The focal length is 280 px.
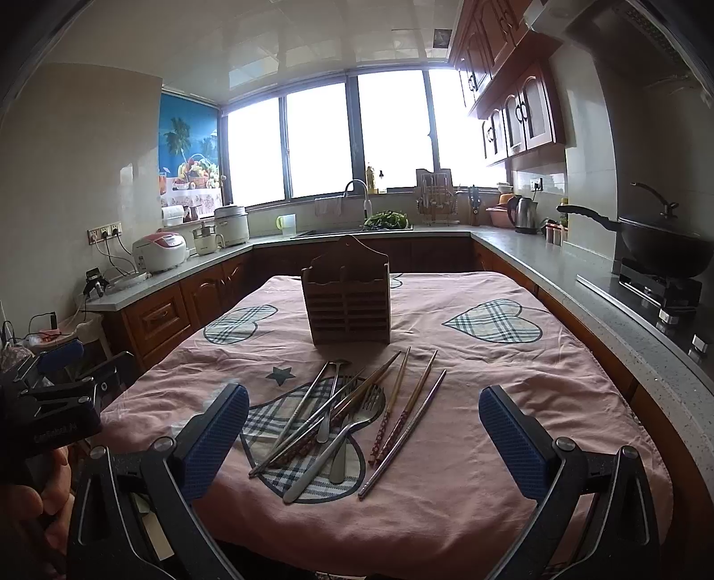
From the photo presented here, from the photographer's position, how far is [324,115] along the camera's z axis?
2.04 meters

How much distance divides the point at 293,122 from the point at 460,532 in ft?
9.23

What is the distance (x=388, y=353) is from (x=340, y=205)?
1.88m

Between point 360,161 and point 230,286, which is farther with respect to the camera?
point 360,161

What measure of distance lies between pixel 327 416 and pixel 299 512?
137 millimetres

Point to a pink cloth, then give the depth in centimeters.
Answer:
(573, 372), 32.0 centimeters

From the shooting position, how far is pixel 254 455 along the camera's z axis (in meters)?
0.26

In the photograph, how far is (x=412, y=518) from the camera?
0.18 meters

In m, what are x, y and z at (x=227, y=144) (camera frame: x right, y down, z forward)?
(-1.385, -1.654, 2.204)

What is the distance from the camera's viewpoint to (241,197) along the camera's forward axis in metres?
2.43

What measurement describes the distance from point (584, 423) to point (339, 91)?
2.73 meters

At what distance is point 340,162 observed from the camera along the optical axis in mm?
2185

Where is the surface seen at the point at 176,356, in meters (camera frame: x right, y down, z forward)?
(-0.380, 0.103, 0.460)

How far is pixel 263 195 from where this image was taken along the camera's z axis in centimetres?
239.3

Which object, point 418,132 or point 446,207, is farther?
point 418,132

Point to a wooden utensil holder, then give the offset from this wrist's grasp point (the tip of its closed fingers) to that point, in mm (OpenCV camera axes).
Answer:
(347,296), offset (-27, -53, 332)

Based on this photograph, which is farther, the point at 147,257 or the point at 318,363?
the point at 147,257

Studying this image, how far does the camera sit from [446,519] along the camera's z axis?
0.17 m

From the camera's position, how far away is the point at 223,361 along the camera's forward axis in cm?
44.4

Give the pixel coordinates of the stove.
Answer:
(645,288)
